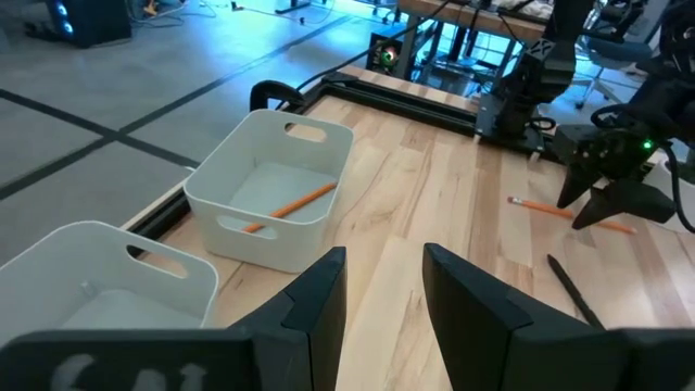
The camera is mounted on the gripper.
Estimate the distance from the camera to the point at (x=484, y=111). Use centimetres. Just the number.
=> 70.3
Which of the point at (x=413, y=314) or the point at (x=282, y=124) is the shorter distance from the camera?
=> point at (x=413, y=314)
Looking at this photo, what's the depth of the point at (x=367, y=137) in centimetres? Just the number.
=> 60.8
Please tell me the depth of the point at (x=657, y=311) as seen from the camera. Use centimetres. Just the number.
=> 40.0
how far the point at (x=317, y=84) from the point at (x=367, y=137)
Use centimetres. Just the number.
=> 18.5
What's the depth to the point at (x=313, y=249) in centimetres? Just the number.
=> 35.1
